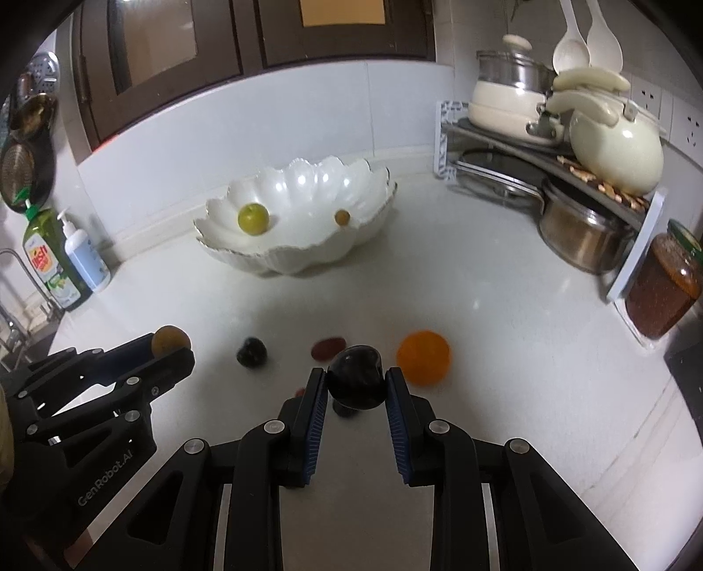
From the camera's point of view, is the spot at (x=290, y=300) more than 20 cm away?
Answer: yep
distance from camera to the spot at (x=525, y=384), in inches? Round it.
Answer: approximately 8 in
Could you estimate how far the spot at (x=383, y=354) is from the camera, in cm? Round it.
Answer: approximately 24 cm
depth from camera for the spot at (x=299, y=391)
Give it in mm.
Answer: approximately 214 mm
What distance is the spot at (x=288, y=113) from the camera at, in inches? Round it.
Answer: approximately 16 in
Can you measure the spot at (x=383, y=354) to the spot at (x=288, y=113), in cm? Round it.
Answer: approximately 42 cm
